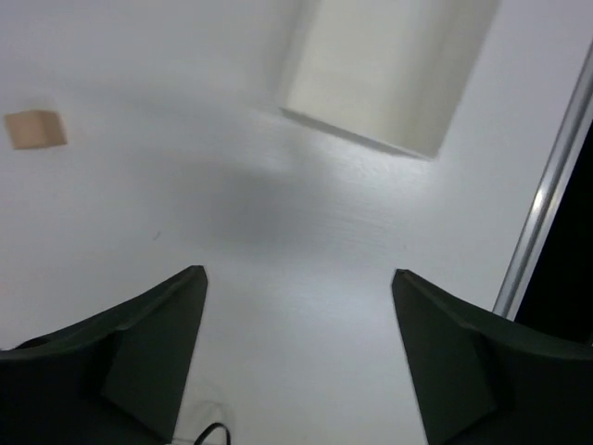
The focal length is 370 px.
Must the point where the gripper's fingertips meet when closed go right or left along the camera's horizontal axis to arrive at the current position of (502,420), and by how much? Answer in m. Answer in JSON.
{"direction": "right", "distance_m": 0.042}

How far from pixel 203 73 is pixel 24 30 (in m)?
0.160

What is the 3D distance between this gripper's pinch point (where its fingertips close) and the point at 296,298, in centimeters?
24.0

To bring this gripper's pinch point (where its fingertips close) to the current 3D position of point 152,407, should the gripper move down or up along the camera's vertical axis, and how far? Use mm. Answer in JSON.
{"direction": "down", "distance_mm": 27}

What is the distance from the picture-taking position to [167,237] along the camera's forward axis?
36.6 centimetres

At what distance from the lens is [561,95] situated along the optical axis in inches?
13.43

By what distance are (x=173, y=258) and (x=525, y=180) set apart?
36.2cm

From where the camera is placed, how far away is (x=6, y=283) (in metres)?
0.374

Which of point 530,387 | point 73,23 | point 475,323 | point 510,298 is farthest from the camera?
point 510,298

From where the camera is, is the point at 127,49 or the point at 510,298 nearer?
the point at 127,49

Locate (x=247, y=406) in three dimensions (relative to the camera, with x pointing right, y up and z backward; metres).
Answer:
(-0.063, -0.204, -0.411)

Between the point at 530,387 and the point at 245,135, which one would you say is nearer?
the point at 530,387

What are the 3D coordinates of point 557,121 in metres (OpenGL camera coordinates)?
(0.244, 0.101, -0.346)

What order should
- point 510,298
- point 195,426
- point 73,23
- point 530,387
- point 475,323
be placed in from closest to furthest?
point 530,387 < point 475,323 < point 73,23 < point 510,298 < point 195,426

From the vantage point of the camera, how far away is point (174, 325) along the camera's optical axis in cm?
11.4

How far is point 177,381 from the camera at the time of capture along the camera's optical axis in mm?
118

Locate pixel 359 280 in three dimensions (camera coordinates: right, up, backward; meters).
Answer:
(0.058, -0.056, -0.380)

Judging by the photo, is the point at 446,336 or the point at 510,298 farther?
the point at 510,298

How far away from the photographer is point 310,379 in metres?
0.405

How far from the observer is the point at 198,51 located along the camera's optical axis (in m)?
0.328

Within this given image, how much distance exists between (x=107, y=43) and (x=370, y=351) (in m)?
0.399

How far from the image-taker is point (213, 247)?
36.9 cm

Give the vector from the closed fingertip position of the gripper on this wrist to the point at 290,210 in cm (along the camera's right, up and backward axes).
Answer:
(-1.0, 3.7, -21.3)

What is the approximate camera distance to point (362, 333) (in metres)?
0.393

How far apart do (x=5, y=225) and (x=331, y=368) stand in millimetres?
367

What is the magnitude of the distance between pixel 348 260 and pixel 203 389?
219 mm

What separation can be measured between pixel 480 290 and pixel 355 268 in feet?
0.448
